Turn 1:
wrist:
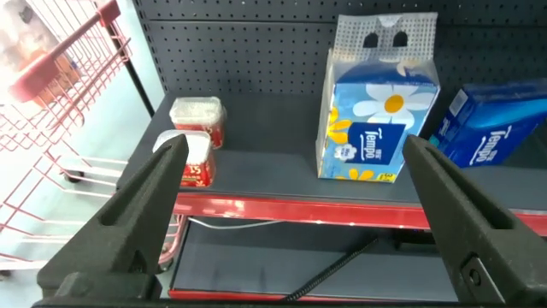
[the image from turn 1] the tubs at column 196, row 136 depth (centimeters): 46.5
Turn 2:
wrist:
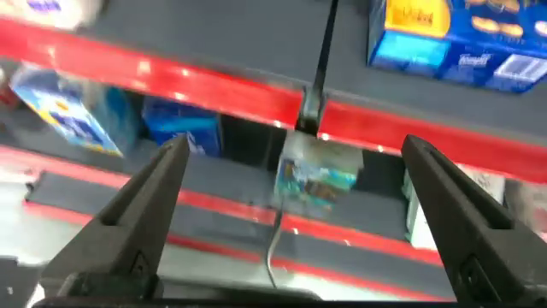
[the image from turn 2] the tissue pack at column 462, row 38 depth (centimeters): 24.3
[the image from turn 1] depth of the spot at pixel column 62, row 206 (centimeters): 101.4
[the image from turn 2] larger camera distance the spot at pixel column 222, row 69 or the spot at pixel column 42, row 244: spot at pixel column 42, row 244
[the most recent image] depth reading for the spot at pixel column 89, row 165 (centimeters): 65.8
